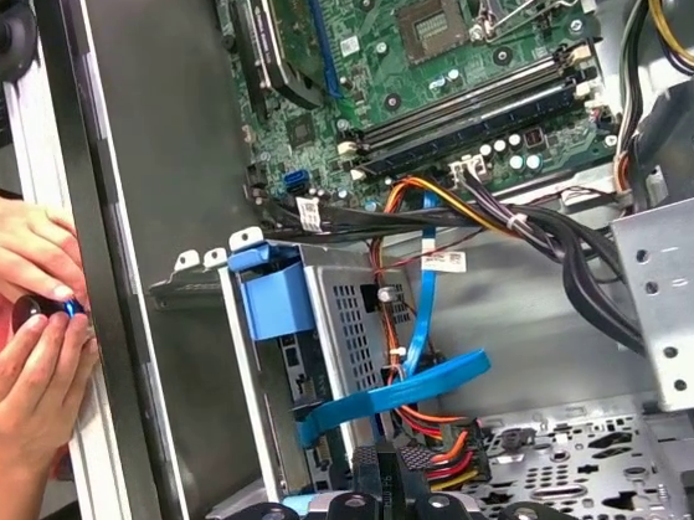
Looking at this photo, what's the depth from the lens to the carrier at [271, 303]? 21.2 centimetres.
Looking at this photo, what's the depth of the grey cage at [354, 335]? 24.0 centimetres.
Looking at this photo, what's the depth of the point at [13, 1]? 54.2 centimetres.
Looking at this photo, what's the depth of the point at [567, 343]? 30.8 centimetres.
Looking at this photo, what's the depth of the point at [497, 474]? 24.6 centimetres.
